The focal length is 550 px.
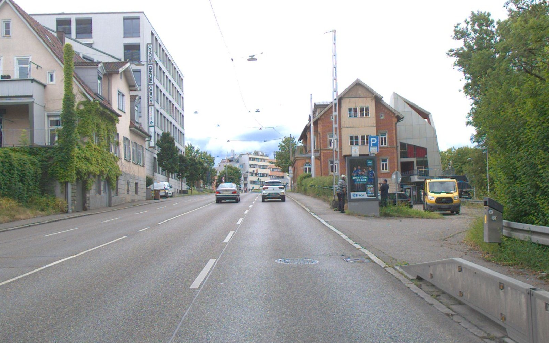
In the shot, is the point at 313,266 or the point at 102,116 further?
the point at 102,116

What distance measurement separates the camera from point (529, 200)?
34.4ft

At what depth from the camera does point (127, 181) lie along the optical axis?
4574 cm

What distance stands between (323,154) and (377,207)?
4819cm

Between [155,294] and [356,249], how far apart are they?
611 centimetres

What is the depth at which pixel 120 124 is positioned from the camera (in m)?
44.5

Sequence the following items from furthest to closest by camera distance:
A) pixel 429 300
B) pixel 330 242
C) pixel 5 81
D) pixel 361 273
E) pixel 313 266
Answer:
pixel 5 81
pixel 330 242
pixel 313 266
pixel 361 273
pixel 429 300

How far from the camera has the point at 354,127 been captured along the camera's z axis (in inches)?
2826

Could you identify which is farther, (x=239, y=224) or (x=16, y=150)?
(x=16, y=150)

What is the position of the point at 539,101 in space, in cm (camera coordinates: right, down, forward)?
(462, -115, 954)

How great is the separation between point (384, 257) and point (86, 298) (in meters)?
6.10

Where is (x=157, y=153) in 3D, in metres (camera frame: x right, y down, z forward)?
(-16.11, -2.31, 76.11)

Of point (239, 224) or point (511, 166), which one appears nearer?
point (511, 166)

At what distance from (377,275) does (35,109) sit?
31.3 meters

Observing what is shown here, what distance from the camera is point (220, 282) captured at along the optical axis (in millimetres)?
8384

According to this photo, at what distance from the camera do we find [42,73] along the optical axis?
36.7 m

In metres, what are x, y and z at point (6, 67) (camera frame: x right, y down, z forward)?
(-17.66, -6.53, 36.58)

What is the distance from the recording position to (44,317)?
20.7ft

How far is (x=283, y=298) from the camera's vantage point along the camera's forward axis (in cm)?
726

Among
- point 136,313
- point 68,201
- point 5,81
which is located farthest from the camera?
point 5,81

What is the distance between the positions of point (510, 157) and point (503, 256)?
224cm

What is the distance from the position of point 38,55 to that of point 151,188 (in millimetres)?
20544

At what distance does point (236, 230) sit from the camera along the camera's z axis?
56.4ft
